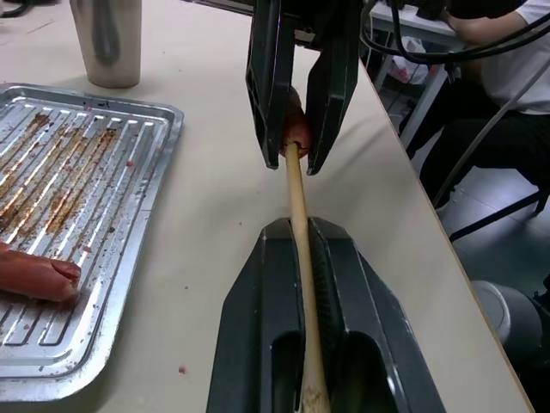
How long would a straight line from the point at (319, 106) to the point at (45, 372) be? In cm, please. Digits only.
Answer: 14.2
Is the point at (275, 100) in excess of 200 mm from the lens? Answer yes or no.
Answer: no
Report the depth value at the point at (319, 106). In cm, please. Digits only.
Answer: 12.7
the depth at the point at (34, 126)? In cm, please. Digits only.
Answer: 24.2
